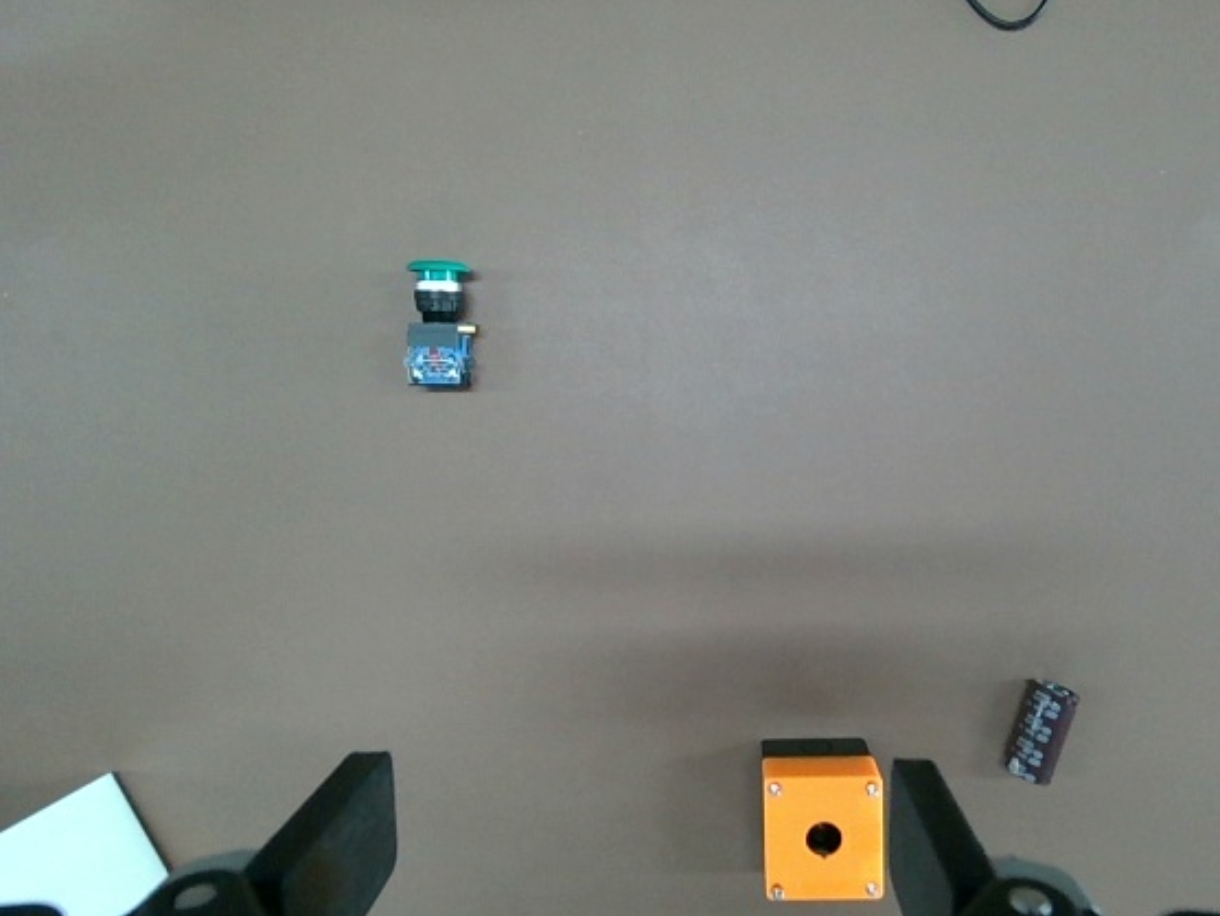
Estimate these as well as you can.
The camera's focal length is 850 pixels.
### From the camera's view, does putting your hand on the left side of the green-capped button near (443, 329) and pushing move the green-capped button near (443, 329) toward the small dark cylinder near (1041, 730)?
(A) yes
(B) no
A

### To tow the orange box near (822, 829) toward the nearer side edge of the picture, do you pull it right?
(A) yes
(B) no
A

